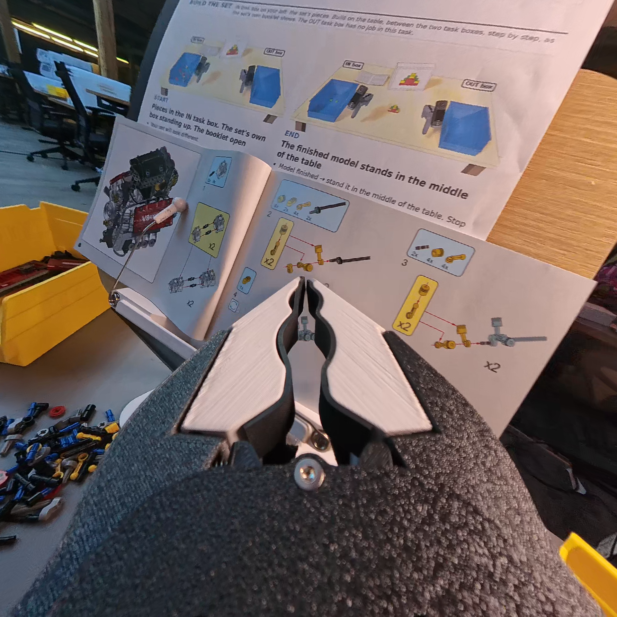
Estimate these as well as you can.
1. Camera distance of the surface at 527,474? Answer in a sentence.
The distance between the lens and the surface at 527,474 is 1173 mm.
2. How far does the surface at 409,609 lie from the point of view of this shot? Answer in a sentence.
Along the camera's viewing axis, the surface at 409,609 is 37 mm out.
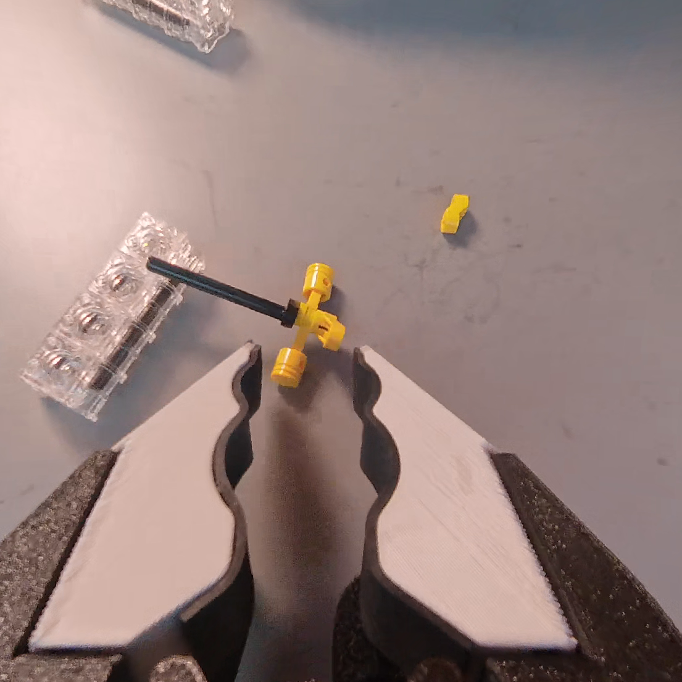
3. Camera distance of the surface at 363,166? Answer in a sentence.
The distance between the lens and the surface at 363,166 is 206 mm.
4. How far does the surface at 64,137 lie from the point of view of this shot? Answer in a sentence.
Along the camera's viewing axis, the surface at 64,137 is 197 mm out.
